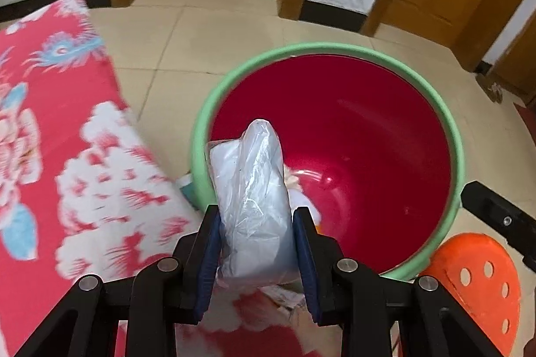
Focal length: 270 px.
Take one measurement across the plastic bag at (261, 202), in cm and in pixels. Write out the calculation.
Physical size ~ 2.9 cm
Edges: (219, 207), (288, 199)
Apparent size = sqrt((288 - 219)**2 + (207 - 199)**2) = 69 px
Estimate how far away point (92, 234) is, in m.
0.126
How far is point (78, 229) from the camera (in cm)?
12.5
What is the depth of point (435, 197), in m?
0.219
